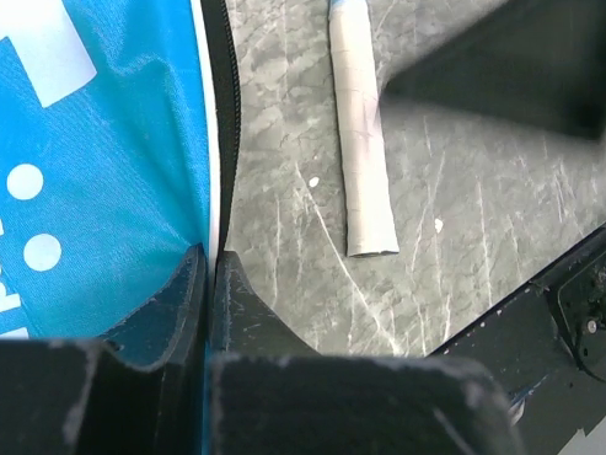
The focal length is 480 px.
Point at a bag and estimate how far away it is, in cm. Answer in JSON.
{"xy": [43, 119], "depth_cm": 15.7}
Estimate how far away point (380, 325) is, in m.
0.299
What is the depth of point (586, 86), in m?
0.161
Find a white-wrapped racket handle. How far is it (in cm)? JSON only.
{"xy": [370, 220], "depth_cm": 28.0}
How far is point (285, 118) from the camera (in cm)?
29.1
